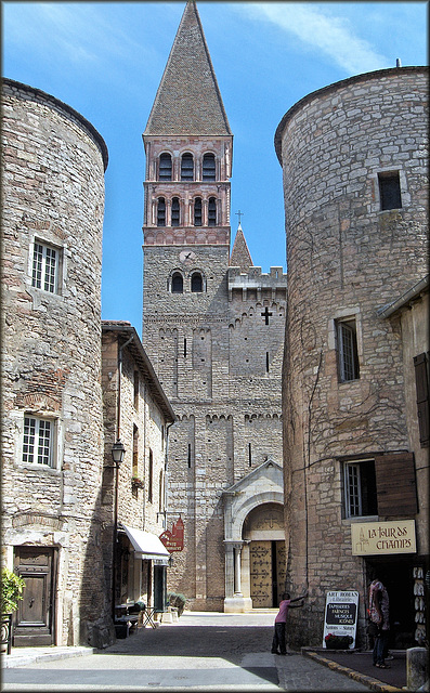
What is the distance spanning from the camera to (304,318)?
15.2 metres

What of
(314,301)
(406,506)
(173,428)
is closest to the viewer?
(406,506)

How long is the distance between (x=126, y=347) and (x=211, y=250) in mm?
22749

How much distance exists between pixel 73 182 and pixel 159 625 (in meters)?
13.7

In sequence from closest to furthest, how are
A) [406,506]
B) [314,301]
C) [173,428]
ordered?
[406,506] → [314,301] → [173,428]

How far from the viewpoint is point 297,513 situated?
48.0ft

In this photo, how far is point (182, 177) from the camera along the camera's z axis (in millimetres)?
42031

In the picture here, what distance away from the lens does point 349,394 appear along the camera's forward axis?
45.2 ft

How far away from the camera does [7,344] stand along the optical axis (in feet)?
44.5

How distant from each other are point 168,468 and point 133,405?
16796 millimetres

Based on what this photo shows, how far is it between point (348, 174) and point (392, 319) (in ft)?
10.7

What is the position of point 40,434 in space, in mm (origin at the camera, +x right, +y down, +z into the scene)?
(-3320, 1681, 14062)

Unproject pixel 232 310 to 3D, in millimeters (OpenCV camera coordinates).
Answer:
(908, -1902, 38719)

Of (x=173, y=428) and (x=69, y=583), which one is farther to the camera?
(x=173, y=428)

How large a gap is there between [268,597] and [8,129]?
24.6 m

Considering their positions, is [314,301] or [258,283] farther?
[258,283]

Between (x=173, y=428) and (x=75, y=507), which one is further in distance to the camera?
(x=173, y=428)

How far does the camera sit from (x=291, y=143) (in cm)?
1639

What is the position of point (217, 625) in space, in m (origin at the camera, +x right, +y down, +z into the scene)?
(0.07, 8.83, 23.39)

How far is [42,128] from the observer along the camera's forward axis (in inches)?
591

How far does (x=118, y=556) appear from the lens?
17.0m

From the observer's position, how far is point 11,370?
13.6 metres

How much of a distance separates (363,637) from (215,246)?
29.4 metres
